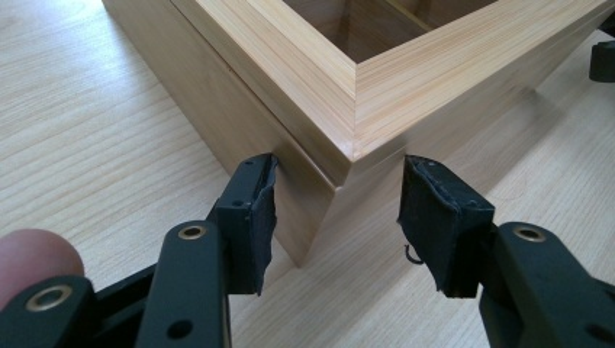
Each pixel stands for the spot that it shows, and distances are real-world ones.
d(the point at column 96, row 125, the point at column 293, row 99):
142 mm.
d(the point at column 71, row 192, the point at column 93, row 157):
20 mm.
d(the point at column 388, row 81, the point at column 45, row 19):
237 mm.
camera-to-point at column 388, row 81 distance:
88 mm.
